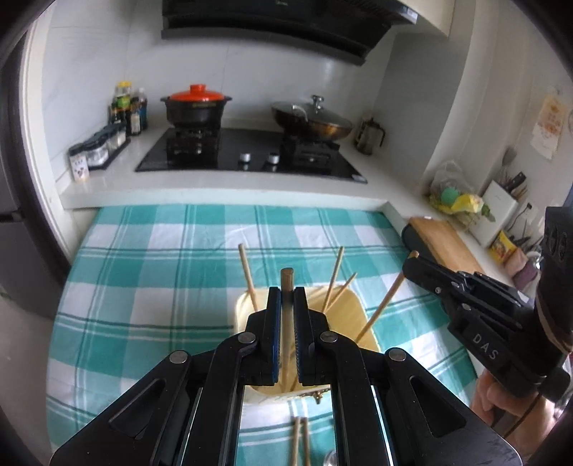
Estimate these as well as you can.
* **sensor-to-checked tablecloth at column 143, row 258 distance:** 39 cm
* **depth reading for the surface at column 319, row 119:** 64 cm
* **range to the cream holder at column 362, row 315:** 27 cm
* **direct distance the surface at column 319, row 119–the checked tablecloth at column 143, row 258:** 64 cm
